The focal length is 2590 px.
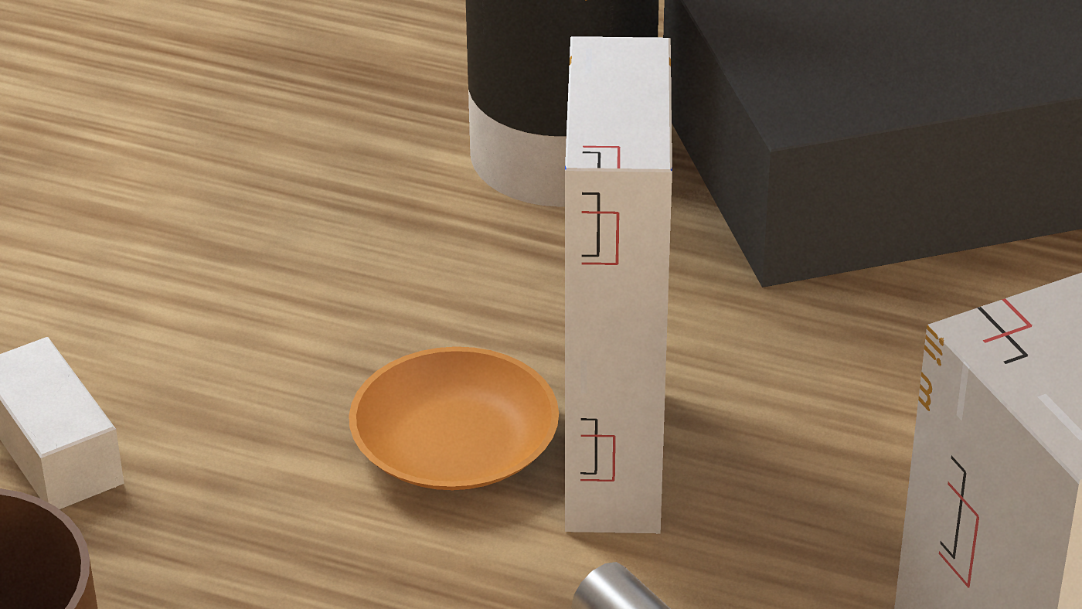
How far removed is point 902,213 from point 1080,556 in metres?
0.35

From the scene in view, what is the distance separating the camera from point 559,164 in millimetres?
1187

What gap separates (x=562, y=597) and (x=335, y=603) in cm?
8.8

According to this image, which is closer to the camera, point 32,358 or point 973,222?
point 32,358

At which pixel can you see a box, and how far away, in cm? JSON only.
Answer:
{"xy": [617, 281], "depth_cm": 95.3}

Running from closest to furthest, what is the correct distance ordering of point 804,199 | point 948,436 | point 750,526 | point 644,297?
point 948,436, point 644,297, point 750,526, point 804,199

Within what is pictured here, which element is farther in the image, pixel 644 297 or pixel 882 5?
pixel 882 5

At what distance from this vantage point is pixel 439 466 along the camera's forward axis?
1.06 m

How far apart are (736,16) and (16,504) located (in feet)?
1.40

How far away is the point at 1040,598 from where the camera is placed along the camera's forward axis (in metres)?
0.84

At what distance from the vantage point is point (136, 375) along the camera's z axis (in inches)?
43.77

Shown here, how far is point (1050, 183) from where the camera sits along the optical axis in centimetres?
116.3

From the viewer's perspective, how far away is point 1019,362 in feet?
2.75

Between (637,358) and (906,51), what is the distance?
0.26m

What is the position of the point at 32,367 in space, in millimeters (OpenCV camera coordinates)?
(-209, 26, 1067)

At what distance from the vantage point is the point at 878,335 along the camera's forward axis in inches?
44.48

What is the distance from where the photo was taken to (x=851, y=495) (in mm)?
1052

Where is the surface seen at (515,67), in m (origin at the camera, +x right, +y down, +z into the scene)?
(-0.012, -0.106, 1.160)
